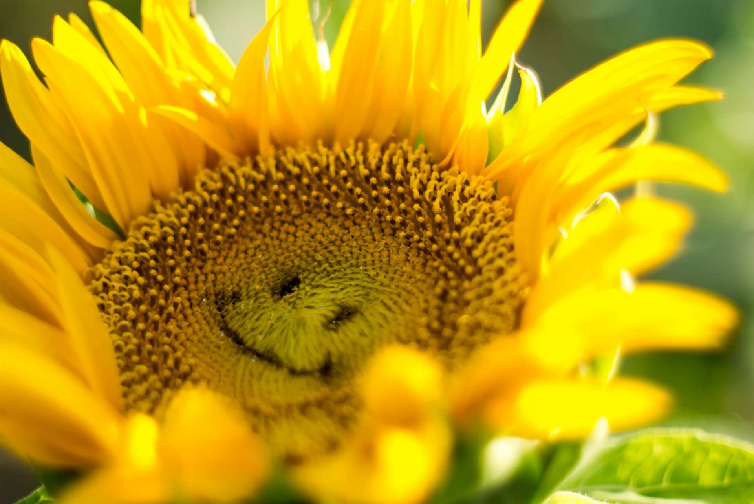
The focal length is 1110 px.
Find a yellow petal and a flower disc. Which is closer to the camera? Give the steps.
Yellow petal: pixel (603, 103), depth: about 23.8 cm
Flower disc: pixel (306, 282), depth: about 29.3 cm
Compare the depths: 23.8 < 29.3
Answer: yellow petal
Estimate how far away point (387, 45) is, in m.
0.280
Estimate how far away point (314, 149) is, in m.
0.303
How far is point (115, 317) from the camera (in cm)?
28.0
